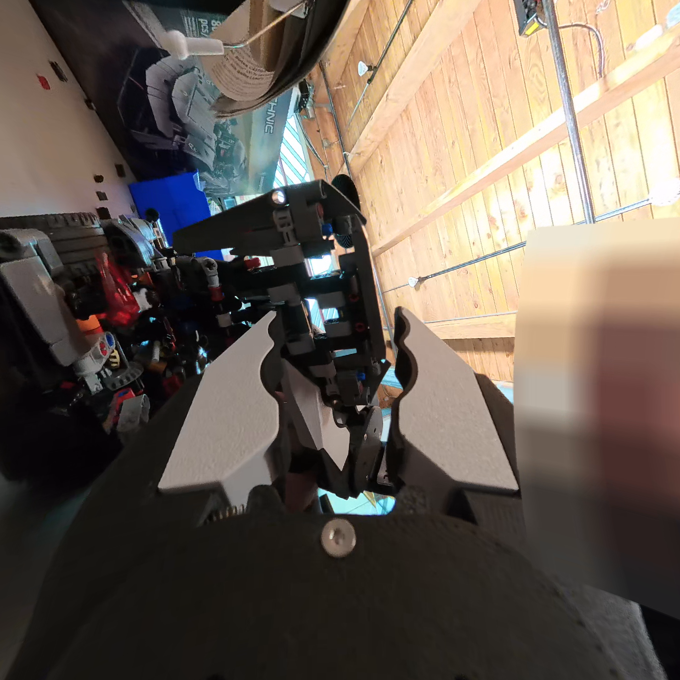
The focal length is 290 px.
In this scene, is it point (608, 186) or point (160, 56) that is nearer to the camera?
point (160, 56)

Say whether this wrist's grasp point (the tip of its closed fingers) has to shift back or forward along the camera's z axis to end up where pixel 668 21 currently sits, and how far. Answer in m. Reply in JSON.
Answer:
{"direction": "forward", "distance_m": 1.095}

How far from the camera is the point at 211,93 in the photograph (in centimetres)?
39.3

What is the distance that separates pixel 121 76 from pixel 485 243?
2890 mm

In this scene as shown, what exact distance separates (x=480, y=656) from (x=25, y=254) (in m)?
0.142

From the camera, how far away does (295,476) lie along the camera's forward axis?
0.221 meters

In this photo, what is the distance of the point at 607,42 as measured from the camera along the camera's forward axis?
160.7 cm

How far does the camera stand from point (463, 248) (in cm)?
291.8

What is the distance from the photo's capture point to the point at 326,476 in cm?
18.9

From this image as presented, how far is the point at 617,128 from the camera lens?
166.3cm

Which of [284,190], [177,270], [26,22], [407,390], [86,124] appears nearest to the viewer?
[407,390]

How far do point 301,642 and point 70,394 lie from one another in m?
0.113

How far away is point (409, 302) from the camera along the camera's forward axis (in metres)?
4.025

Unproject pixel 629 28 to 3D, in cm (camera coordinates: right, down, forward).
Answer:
(154.6, -166.1, 152.1)

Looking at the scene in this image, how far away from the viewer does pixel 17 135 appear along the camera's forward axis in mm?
166

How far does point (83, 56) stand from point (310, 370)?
0.442m

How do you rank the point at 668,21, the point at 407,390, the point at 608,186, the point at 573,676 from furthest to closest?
the point at 608,186
the point at 668,21
the point at 407,390
the point at 573,676

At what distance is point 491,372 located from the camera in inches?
119.25

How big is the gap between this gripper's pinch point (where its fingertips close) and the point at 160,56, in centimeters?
41.5

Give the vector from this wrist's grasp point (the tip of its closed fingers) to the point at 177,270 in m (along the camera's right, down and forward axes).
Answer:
(-0.095, -0.026, 0.016)

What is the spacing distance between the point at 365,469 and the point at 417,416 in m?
0.179

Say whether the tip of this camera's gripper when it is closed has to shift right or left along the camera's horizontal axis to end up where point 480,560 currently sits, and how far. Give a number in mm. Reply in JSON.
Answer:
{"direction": "right", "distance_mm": 23}

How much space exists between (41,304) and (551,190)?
9.052ft

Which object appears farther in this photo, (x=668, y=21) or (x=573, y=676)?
(x=668, y=21)

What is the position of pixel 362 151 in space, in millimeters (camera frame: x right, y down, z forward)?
(291, -2476, 3746)

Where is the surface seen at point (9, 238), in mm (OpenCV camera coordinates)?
(-95, -29, 82)

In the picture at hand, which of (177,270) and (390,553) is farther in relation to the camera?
(177,270)
